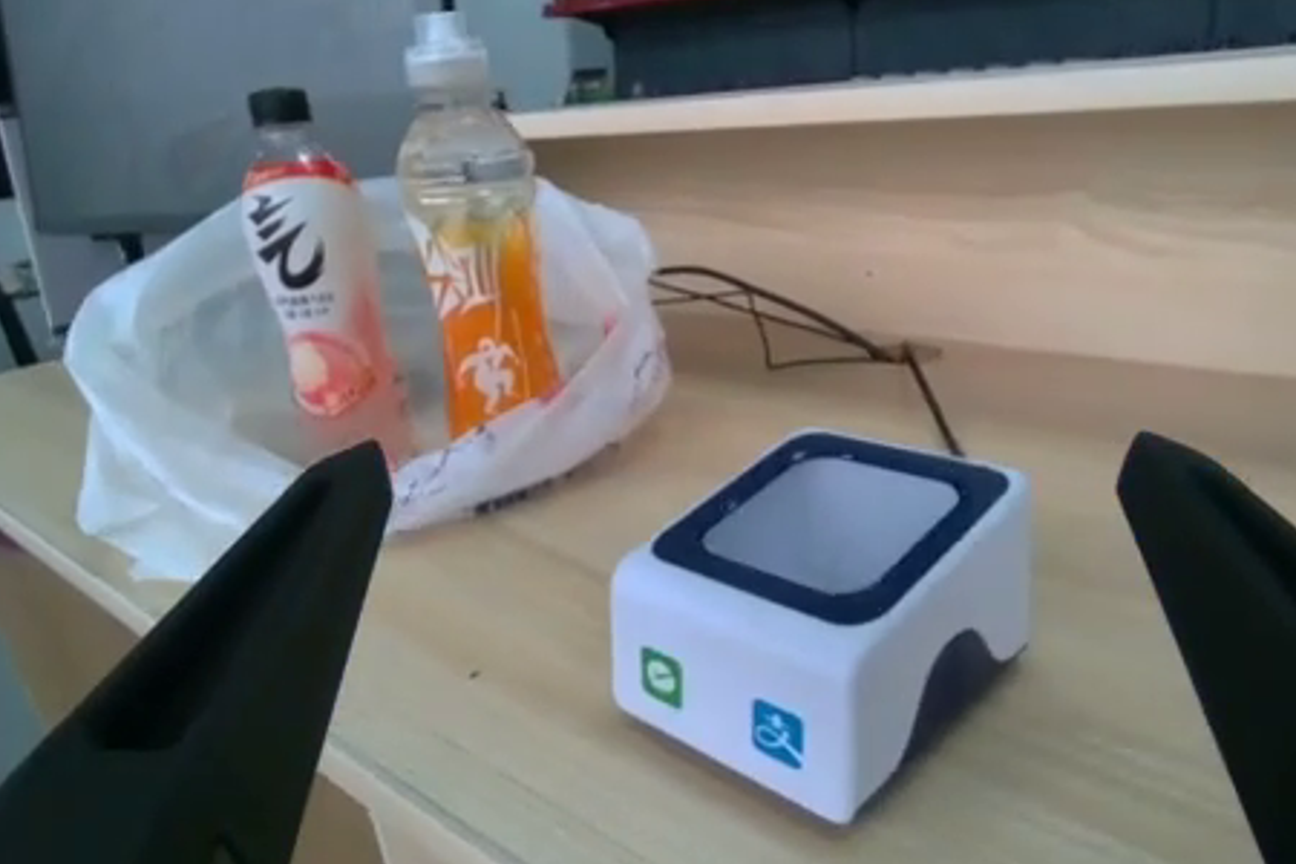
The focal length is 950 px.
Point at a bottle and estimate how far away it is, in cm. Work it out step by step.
Location: (462, 159)
Edges: (412, 231), (531, 207)
Apparent size = √((531 − 412)² + (231 − 207)²) = 121 px
Physical size ≈ 6.0 cm
Depth = focal length × physical size / apparent size = 950 × 6.0 / 121 = 47.1 cm
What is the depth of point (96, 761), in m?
0.074
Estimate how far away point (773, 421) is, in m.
0.571
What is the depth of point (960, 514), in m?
0.293
